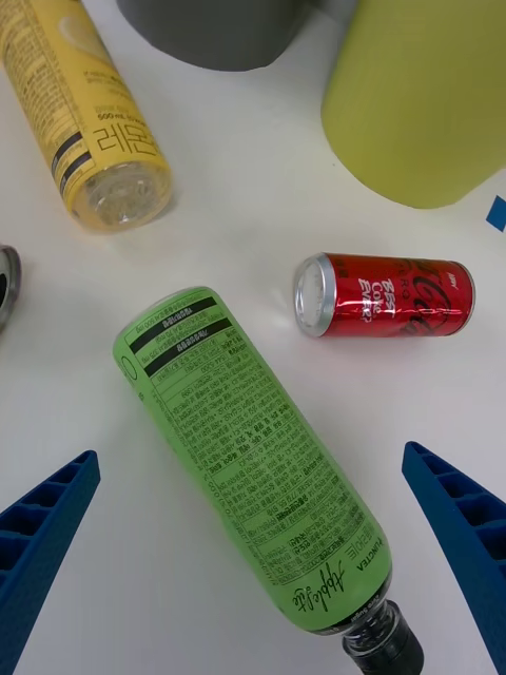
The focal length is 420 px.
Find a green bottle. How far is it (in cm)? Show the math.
Pixel: (247, 464)
Edges: (226, 530), (333, 459)
Apparent size = √((333 - 226)² + (530 - 459)²) = 128 px
Real size ≈ 5.9 cm
Distance from the camera = focal length × real size / apparent size = 420 × 5.9 / 128 = 19.4 cm
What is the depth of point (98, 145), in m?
0.211
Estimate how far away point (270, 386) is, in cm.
19.5
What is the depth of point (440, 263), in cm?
26.5
